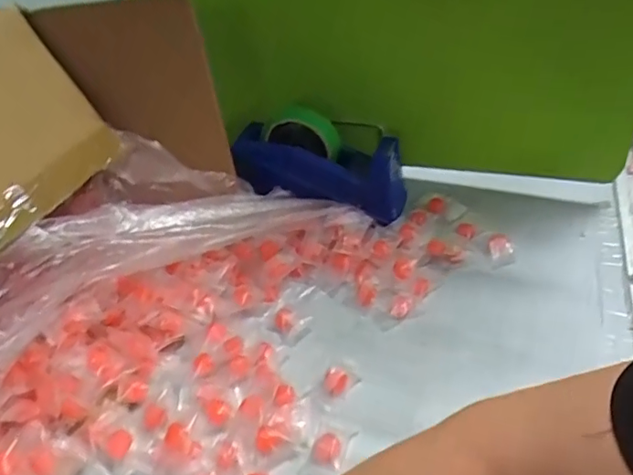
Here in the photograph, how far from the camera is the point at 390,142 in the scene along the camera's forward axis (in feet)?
2.012

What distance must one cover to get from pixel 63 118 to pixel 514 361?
486mm

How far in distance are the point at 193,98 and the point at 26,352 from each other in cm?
27.1

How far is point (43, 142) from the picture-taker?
0.505 m

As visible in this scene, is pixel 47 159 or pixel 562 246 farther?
pixel 562 246

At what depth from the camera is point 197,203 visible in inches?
21.31

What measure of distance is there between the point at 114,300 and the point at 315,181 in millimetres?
262

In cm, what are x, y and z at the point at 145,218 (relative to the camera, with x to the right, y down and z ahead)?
(-15.9, -1.7, 49.1)

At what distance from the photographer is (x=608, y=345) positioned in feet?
1.614

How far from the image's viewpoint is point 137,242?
468 millimetres

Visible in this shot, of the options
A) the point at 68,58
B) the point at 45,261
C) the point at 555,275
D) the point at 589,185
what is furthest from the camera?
the point at 589,185

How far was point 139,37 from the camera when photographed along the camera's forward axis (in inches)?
18.13

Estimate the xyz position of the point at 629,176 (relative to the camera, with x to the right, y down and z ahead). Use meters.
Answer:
(0.413, -0.080, 0.693)

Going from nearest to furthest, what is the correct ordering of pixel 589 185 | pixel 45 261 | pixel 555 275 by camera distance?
pixel 45 261, pixel 555 275, pixel 589 185

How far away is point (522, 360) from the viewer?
50.1 centimetres

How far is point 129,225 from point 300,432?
0.239 meters

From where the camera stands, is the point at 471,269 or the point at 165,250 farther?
the point at 471,269

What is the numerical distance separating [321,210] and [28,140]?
0.301m

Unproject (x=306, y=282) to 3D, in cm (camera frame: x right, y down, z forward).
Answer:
(-1.1, 5.0, 58.7)

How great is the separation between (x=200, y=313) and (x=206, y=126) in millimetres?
187

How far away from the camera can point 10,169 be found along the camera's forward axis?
50.9 centimetres

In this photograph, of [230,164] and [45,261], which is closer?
[45,261]

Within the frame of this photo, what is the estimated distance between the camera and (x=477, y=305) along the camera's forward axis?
1.788ft
